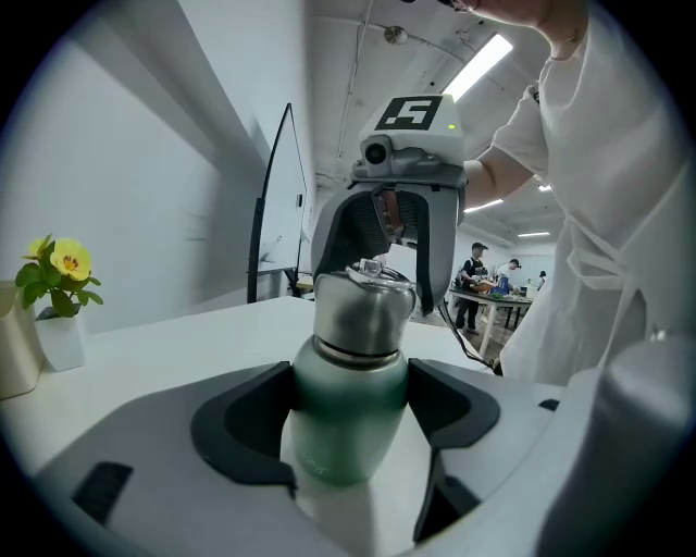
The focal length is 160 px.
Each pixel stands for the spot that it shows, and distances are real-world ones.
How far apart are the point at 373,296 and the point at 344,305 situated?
1.4cm

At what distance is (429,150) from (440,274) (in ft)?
0.355

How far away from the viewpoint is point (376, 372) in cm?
7.9

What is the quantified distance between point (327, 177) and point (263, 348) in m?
4.928

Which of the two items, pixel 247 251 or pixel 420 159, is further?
pixel 247 251

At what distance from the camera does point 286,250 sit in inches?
48.16

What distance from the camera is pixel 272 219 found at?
786 millimetres

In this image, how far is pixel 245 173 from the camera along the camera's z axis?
0.889 m

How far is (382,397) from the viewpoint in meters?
0.076

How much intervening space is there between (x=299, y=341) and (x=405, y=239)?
249mm

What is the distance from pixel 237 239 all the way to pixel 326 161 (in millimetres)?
3557

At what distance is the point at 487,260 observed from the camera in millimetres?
4558

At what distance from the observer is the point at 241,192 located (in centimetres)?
91.2

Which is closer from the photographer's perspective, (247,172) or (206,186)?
(206,186)

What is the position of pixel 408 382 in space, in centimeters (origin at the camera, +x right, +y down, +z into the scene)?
(3.9, 6.7, 9.2)

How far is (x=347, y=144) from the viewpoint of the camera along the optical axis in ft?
9.454

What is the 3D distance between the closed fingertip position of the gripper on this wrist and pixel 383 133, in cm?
17.9

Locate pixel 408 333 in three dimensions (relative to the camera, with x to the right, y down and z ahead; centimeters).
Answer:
(15.6, 14.2, 40.1)

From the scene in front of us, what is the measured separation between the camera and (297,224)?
156.1cm

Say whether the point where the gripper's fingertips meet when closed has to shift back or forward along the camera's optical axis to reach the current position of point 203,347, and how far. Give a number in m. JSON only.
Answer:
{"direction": "forward", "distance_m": 0.084}

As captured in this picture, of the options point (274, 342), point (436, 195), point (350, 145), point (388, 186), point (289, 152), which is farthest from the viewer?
point (350, 145)

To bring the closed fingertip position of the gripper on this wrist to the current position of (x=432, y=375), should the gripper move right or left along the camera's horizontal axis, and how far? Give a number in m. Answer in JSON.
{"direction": "right", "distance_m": 0.037}

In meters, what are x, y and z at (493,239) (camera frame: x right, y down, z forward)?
(4.981, -1.346, 4.481)

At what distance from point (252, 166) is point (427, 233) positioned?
4.121 ft

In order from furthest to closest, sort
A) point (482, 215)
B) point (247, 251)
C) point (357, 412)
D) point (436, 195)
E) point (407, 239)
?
point (482, 215), point (247, 251), point (407, 239), point (436, 195), point (357, 412)

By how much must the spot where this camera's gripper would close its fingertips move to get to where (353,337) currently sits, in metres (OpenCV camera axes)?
(-0.005, -0.025, -0.033)
